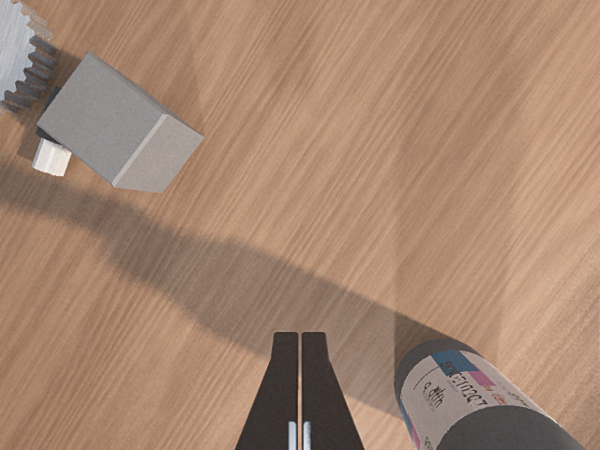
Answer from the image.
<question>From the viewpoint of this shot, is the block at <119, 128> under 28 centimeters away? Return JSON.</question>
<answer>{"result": true}</answer>
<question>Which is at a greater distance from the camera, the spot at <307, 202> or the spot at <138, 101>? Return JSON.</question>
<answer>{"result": "spot at <307, 202>"}</answer>
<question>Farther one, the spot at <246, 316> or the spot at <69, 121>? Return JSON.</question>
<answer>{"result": "spot at <246, 316>"}</answer>
